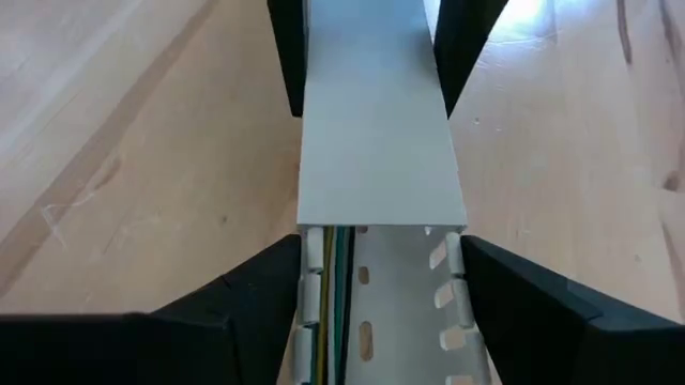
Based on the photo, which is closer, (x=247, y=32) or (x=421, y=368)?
(x=421, y=368)

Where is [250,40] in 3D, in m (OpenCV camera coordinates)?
(-0.056, -0.092, 0.205)

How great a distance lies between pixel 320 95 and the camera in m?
0.117

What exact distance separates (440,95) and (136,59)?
17.0 centimetres

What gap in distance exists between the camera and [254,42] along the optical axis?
0.204m

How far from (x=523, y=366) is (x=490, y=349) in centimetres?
1.6

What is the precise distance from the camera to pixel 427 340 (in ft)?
0.425

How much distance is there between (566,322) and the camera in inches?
2.44

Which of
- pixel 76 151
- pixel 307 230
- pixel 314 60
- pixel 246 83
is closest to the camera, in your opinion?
pixel 307 230

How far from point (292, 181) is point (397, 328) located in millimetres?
78

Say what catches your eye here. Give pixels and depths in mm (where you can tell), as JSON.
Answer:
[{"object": "cables", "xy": [334, 280]}, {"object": "slotted channel", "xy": [401, 310], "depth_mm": 134}]

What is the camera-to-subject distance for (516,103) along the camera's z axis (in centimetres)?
19.7

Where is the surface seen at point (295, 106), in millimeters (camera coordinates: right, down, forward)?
(-18, -33, 128)

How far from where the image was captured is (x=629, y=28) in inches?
9.41

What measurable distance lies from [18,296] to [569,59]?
307mm

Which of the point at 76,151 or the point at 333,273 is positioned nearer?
the point at 333,273

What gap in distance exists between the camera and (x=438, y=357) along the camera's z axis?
0.417 feet

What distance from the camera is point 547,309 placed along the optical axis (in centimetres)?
6.7
